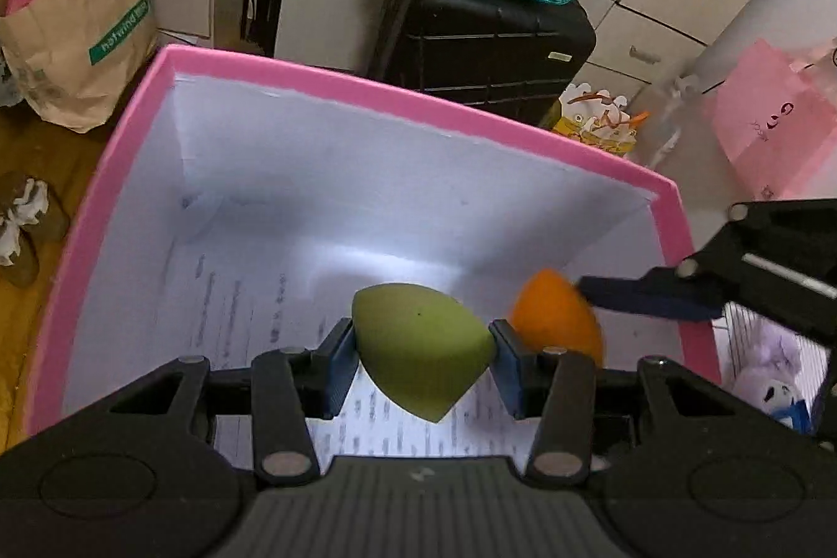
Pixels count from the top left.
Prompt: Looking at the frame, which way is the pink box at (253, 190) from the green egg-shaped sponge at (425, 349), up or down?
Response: up

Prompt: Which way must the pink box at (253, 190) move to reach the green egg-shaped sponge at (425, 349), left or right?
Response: right

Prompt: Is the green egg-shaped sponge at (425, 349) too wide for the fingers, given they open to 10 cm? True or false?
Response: false

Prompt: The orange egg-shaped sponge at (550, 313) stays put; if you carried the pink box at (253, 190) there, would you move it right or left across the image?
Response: right

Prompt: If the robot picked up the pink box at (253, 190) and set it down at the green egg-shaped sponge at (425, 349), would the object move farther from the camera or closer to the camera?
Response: closer

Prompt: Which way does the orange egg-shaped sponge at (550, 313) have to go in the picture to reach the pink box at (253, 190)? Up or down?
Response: up

